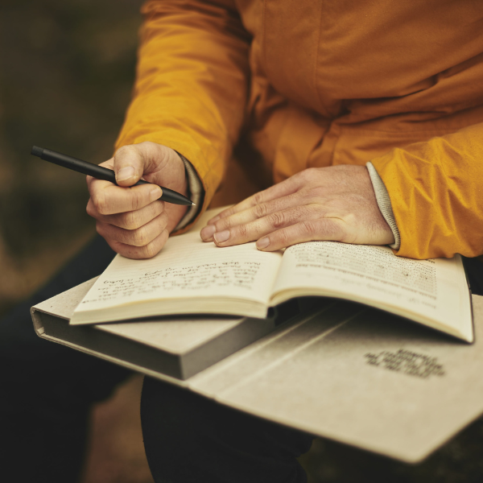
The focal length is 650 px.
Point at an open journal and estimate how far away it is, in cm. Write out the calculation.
Pixel: (276, 281)
Edge pixels: (99, 281), (466, 284)
Size in pixels = sqrt((466 - 99)**2 + (284 - 281)**2) = 367 px
True size ~ 26.1 cm
Depth = focal length * true size / size in pixels = 650 * 26.1 / 367 = 46.2 cm
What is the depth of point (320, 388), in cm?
40.0
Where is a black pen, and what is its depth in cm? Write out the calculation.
Pixel: (101, 173)
Edge pixels: (32, 149), (193, 204)
Size in pixels = sqrt((193 - 32)**2 + (204 - 149)**2) = 170 px
True size ~ 13.7 cm
Depth = focal length * true size / size in pixels = 650 * 13.7 / 170 = 52.4 cm
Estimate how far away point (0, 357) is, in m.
0.583
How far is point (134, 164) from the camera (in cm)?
52.1
